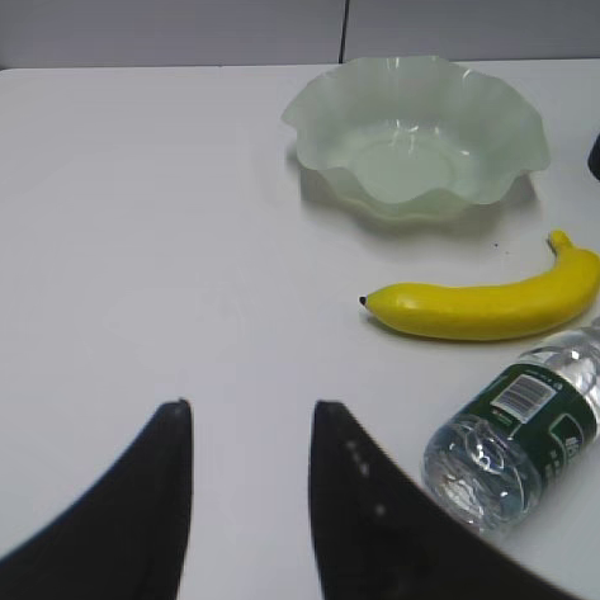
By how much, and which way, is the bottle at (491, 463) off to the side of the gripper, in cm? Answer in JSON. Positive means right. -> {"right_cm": 11.6}
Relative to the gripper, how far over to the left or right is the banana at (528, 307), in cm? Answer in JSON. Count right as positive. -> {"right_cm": 18.7}
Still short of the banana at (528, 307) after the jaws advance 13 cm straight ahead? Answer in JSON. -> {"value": true}
